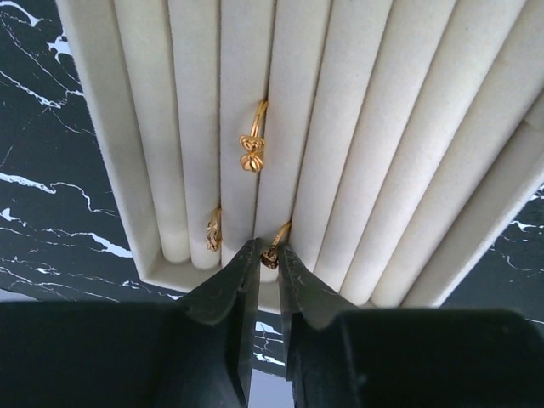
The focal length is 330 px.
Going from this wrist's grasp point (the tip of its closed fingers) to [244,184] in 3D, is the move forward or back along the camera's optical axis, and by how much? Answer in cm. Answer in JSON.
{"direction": "back", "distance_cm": 1.8}

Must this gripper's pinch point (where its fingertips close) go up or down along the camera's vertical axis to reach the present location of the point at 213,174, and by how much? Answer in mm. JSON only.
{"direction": "up", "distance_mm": 32}

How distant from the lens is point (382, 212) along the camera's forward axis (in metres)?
0.12

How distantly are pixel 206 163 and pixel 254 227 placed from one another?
36 mm

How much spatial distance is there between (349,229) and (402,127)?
4.6 centimetres

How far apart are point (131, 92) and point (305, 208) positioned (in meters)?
0.08

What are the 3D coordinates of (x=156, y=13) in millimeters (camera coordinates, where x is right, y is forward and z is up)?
(-34, 96, 57)

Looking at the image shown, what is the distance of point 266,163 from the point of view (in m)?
0.12

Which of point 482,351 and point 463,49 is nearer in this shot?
point 482,351

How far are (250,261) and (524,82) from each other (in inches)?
3.76

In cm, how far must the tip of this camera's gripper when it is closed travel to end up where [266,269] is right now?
1.4

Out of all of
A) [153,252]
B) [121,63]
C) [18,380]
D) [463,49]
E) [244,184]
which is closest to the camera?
[18,380]

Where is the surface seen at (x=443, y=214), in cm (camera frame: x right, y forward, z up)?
(6.2, 11.9, -0.3)

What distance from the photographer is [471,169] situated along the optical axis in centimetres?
10.7

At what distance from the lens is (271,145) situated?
11.7 cm

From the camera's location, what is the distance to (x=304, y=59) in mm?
95

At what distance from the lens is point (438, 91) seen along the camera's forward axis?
0.09 m

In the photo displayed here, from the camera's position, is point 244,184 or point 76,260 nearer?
point 244,184

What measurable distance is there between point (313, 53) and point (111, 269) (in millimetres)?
193

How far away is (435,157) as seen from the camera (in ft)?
0.35

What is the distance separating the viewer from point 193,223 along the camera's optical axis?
0.15 m

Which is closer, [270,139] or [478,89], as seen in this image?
[478,89]

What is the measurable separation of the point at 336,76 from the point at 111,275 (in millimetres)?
202

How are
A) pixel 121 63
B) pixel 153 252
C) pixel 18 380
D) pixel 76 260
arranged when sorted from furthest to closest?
pixel 76 260
pixel 153 252
pixel 121 63
pixel 18 380

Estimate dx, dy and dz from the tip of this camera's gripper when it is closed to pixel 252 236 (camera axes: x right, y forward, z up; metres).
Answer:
(-0.008, 0.002, 0.006)

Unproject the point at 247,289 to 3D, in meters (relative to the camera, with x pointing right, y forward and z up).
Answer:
(-0.007, 0.096, -0.024)

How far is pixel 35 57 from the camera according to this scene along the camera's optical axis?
127 millimetres
